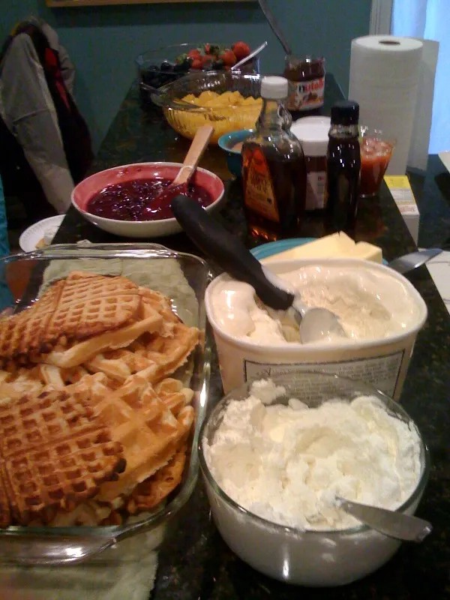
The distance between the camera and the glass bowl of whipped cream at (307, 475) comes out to twenty-four inches.
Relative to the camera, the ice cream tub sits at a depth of thirty inches.
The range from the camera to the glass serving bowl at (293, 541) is twenty-three inches.
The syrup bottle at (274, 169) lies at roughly thirty-seven inches from the camera.
